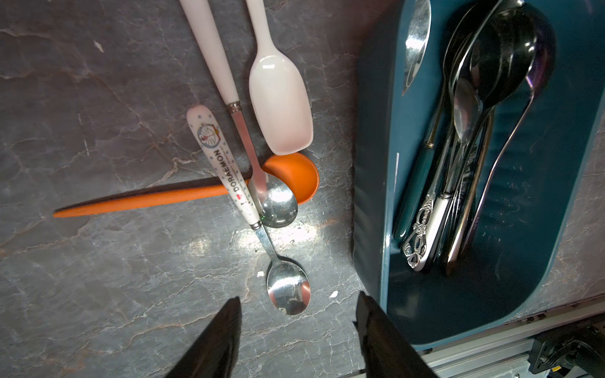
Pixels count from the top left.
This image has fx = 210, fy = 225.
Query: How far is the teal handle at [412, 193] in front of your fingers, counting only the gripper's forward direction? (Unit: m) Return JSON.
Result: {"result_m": 0.107}
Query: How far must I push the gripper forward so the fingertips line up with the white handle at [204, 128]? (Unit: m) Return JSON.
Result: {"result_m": 0.065}
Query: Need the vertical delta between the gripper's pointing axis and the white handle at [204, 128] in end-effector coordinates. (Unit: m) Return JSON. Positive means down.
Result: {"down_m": -0.061}
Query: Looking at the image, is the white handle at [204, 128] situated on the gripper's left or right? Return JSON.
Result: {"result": "left"}
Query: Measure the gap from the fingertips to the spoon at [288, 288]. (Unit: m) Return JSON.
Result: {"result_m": 0.092}
